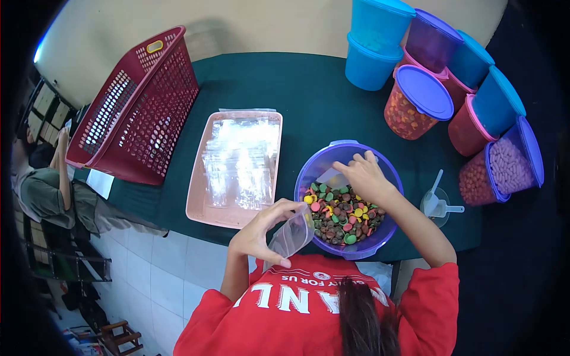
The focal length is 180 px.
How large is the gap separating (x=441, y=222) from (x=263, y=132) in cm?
60.4

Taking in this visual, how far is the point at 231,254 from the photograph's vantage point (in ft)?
0.889

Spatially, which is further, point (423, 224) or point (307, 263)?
point (307, 263)

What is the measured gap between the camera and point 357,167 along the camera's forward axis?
30.9 centimetres

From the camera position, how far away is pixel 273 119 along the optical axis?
0.510 m

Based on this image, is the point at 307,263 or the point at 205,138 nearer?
the point at 307,263

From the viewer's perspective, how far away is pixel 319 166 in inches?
19.47

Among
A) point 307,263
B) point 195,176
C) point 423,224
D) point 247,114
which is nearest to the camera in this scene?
point 423,224

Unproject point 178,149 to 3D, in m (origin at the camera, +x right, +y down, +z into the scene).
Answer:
(-0.386, -0.078, 0.545)

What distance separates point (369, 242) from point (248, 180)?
1.086 feet

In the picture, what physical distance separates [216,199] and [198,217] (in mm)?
73

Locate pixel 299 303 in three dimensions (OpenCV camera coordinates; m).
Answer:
(0.013, 0.167, 0.187)

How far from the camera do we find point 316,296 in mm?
202

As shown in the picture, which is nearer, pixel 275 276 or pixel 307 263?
pixel 275 276

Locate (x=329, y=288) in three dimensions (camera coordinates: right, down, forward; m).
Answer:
(0.058, 0.169, 0.221)

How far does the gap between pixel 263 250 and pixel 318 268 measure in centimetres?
11.9

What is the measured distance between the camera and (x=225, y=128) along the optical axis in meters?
0.499

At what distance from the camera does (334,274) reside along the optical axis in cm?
27.5

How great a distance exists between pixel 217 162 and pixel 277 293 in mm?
368

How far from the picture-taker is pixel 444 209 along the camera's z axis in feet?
1.307

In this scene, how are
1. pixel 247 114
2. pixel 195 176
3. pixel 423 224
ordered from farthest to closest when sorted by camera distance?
pixel 247 114, pixel 195 176, pixel 423 224

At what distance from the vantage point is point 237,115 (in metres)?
0.517

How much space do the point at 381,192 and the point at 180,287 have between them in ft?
5.259
